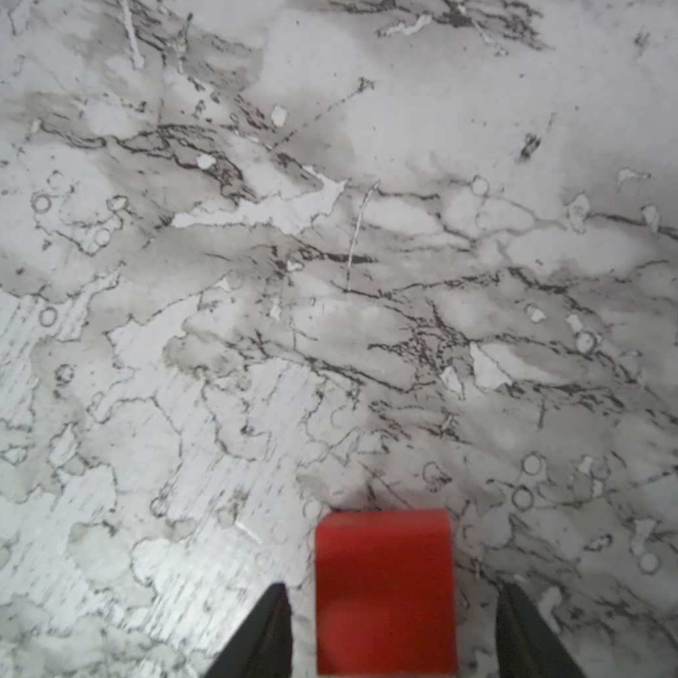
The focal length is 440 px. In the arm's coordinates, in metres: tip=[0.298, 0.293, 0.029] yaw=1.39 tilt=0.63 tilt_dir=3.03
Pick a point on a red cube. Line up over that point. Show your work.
Red cube: pixel (384, 596)
Going straight down, the gripper lands at: (391, 611)
Error right in the image ≈ -0.002 m
Error up in the image ≈ 0.004 m
Image right, in the arm's axes = (cos(yaw), sin(yaw)) = (cos(1.39), sin(1.39)) = (0.180, 0.984)
Image up, in the arm's axes = (-sin(yaw), cos(yaw)) = (-0.984, 0.180)
Move = error right × image right + error up × image up = -0.002 × (0.180, 0.984) + 0.004 × (-0.984, 0.180) = (-0.004, -0.001) m
Goal = tip + move = (0.298, 0.293) + (-0.004, -0.001) = (0.294, 0.292) m
Length of the move = √((-0.004)² + (-0.001)²) = 0.004 m
Lined up already (within 0.02 m)? 0.004 < 0.02, so yes
